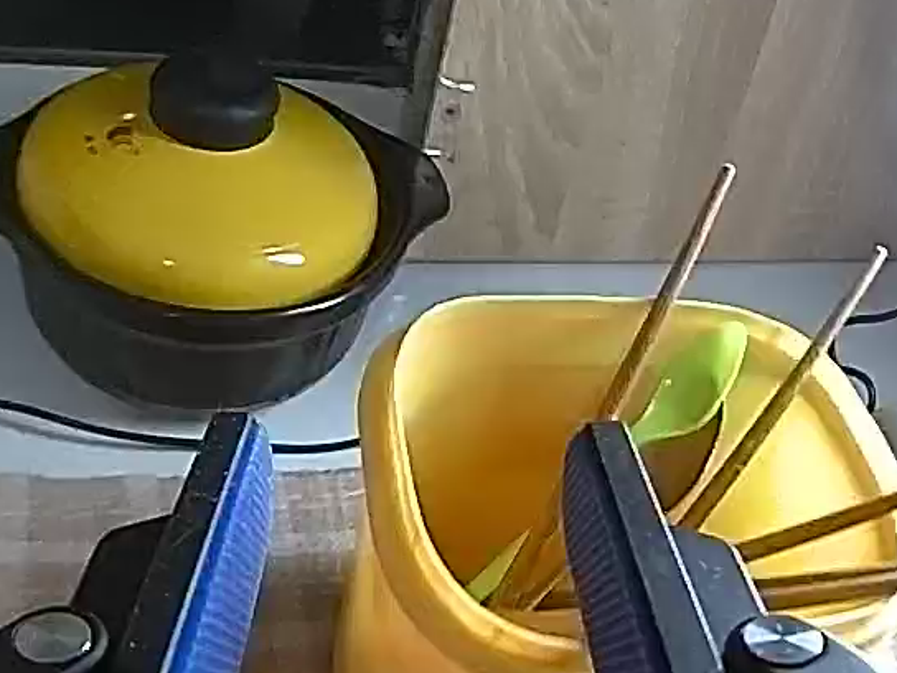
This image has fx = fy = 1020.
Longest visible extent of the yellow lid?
14.2 cm
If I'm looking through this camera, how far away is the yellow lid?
36.2 cm
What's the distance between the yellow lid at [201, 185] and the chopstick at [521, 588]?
17.9 cm
